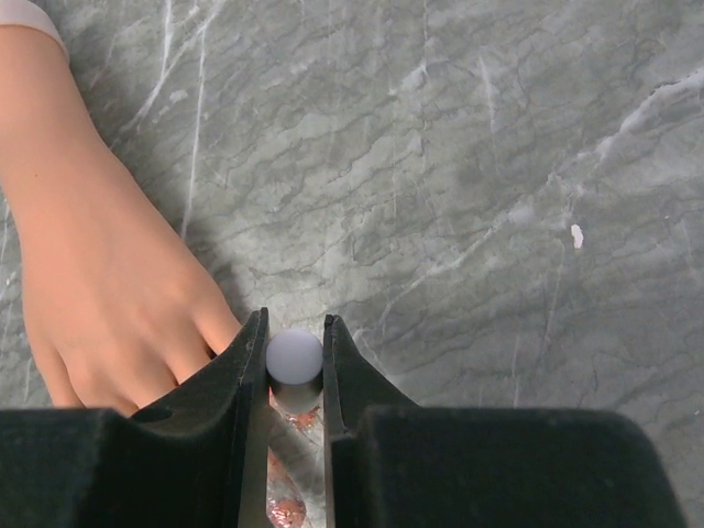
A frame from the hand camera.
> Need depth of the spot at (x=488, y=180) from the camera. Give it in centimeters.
Roughly 17.8 cm.
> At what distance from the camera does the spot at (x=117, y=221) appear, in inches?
It's roughly 7.0 in from the lens.
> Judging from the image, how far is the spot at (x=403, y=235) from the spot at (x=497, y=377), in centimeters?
That's roughly 6.1 cm.
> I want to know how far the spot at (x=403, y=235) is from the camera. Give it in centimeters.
It's roughly 18.3 cm from the lens.
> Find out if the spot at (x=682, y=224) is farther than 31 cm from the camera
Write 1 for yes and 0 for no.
0
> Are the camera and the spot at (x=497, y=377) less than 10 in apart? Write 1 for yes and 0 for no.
1
